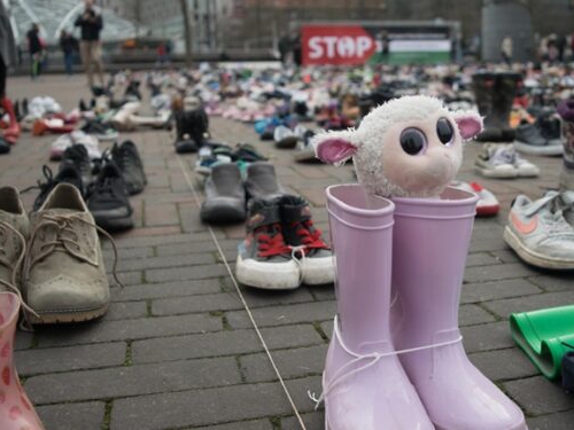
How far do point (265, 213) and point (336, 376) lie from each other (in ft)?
3.94

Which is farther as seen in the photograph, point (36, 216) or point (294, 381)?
point (36, 216)

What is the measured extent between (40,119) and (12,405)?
697cm

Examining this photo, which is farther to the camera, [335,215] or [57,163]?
[57,163]

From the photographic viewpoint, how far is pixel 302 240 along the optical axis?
2.61 meters

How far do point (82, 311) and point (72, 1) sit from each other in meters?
61.4

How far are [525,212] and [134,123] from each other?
6171mm

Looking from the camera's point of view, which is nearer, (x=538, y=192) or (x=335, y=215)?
(x=335, y=215)

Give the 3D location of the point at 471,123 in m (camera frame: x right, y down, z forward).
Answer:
(0.45, -0.22, 1.61)

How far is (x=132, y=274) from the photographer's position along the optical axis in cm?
282

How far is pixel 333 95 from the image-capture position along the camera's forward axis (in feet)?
34.6

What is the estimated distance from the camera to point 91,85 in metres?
12.6

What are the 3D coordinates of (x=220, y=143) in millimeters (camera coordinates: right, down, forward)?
(-513, -557, 5322)

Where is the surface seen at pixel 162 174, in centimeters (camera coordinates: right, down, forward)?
(-93, -30, 516)

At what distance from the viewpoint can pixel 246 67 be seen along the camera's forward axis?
20882 millimetres

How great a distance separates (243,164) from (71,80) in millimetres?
18808

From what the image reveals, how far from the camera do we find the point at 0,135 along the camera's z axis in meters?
6.56

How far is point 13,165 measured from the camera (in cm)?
576

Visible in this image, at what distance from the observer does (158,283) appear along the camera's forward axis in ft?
8.87

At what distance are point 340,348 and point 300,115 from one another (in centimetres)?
761

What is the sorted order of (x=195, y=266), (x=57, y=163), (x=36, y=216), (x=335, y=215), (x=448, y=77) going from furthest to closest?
(x=448, y=77)
(x=57, y=163)
(x=195, y=266)
(x=36, y=216)
(x=335, y=215)

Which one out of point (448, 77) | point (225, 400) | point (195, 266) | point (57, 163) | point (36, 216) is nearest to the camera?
point (225, 400)

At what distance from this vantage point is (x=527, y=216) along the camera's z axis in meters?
2.85
